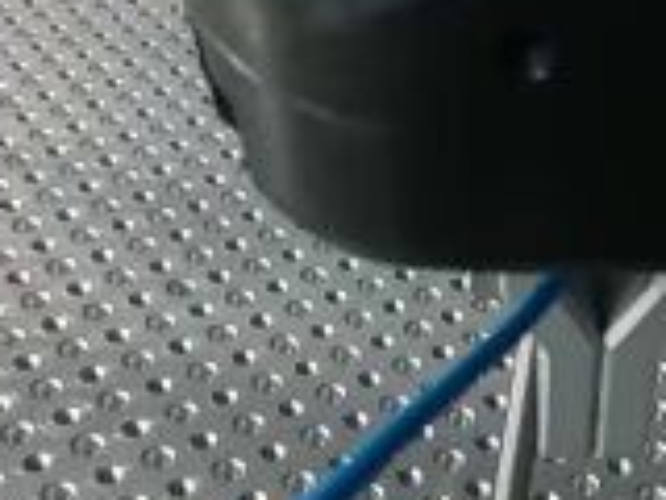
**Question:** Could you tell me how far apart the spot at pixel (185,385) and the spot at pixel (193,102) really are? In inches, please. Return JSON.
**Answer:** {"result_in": 7.2}

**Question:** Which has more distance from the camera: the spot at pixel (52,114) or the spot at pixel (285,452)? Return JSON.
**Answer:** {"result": "spot at pixel (52,114)"}

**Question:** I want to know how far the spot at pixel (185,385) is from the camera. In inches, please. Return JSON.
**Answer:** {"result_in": 15.3}

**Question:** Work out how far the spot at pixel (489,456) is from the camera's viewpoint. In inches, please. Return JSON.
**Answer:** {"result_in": 14.4}

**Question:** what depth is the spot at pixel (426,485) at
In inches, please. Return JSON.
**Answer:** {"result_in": 14.0}

